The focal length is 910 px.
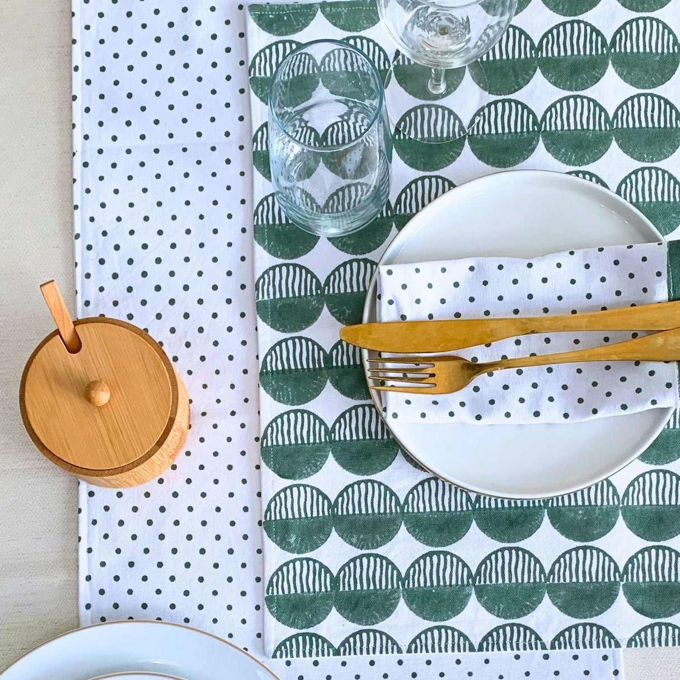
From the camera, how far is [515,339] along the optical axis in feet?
2.03

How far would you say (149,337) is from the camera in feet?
1.91

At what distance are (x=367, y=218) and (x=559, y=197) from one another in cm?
14

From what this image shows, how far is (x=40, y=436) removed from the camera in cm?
58

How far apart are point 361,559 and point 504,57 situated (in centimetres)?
38

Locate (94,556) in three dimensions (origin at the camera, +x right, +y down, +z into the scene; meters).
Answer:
(-0.17, 0.15, 0.65)

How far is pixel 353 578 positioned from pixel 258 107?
0.35m

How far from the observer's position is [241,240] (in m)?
0.66

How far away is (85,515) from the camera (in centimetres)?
65

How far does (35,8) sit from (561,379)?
1.55ft

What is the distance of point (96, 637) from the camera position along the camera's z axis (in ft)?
2.06

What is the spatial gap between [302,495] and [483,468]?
13 centimetres

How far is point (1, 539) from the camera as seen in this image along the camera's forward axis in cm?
66

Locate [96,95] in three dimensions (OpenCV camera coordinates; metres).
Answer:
(-0.18, -0.18, 0.67)

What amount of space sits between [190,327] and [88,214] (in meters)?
0.11

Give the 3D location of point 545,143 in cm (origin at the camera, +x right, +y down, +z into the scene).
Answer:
(15, -14, 65)

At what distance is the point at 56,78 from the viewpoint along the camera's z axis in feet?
2.22

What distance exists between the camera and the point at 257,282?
65 centimetres
